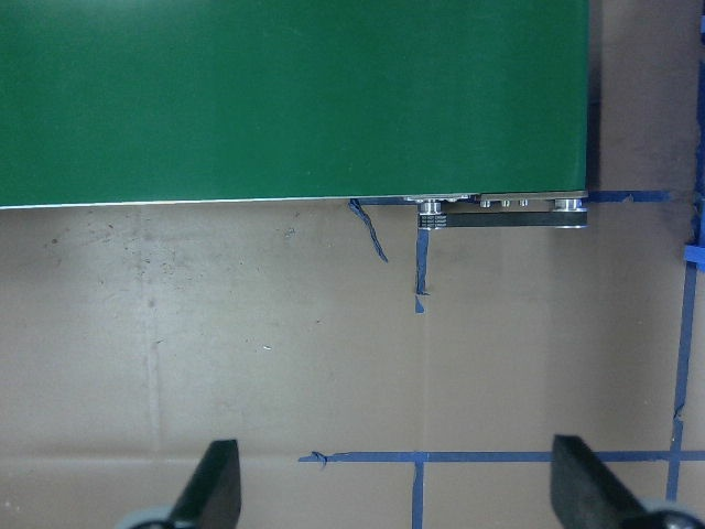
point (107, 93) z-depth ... 37.3 cm
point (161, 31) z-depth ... 36.8 cm
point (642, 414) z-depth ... 46.8 cm
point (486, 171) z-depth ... 37.3 cm
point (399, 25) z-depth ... 36.4 cm
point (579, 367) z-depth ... 46.4 cm
